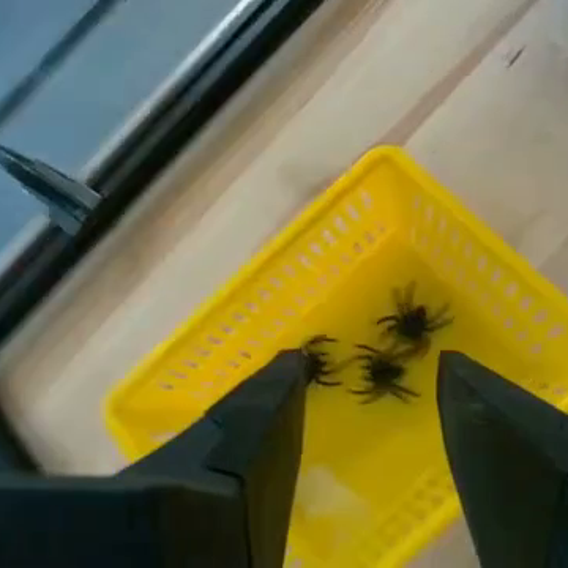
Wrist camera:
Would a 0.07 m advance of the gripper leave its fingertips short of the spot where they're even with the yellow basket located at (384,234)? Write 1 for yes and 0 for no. 1
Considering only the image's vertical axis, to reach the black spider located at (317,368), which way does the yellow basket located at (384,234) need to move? down
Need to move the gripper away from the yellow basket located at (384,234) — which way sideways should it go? left
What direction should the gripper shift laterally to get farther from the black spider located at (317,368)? right
